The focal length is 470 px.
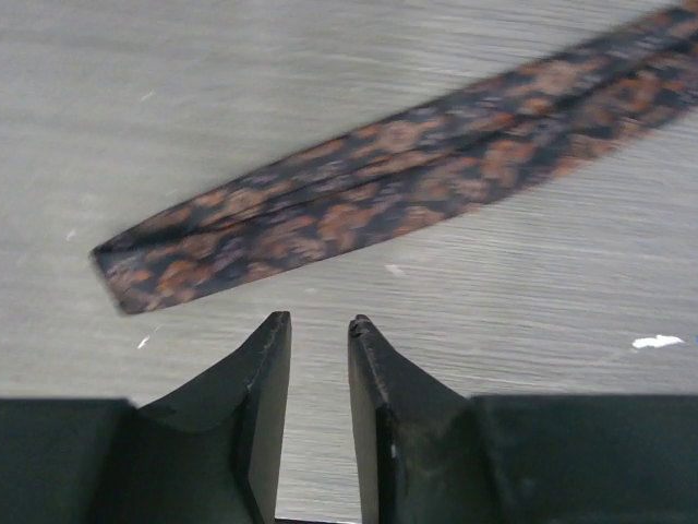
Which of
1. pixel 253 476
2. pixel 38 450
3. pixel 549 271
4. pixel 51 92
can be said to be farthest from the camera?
pixel 549 271

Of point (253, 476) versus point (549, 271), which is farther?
point (549, 271)

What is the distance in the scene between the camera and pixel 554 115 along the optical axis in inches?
9.85

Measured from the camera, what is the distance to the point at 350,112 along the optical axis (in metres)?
0.245

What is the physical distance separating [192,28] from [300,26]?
0.053 metres

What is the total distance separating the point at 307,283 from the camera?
0.870 feet

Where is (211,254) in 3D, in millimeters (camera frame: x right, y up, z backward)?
(-73, 4, -246)

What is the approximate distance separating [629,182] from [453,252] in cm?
10.4

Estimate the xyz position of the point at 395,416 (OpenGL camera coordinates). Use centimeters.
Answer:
(0.7, -2.2, -6.8)

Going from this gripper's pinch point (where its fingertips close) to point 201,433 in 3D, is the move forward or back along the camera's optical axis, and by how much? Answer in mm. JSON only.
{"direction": "back", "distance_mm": 100}

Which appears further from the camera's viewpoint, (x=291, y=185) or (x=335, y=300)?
(x=335, y=300)

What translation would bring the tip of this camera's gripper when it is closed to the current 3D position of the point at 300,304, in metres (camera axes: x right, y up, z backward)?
(-0.017, -0.004, -0.119)

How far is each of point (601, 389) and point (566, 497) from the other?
0.311m

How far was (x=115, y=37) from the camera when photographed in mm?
225

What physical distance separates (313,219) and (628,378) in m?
0.220

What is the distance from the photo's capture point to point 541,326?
28.5cm

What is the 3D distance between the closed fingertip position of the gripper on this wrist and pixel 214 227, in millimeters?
122

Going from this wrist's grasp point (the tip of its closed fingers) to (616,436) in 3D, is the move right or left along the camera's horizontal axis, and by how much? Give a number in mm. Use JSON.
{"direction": "right", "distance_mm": 29}

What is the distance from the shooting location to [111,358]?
26.6 centimetres

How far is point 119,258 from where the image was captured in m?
0.244

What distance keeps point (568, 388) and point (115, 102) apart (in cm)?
30.7

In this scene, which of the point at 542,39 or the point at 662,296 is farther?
the point at 662,296

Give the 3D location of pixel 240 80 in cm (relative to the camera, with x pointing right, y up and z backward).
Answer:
(-5.5, 9.2, -23.6)

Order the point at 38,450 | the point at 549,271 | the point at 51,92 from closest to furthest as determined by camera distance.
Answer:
the point at 38,450
the point at 51,92
the point at 549,271

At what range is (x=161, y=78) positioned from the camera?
232 millimetres

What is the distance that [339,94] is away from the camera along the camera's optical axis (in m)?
0.242

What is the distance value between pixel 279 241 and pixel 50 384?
0.535 feet
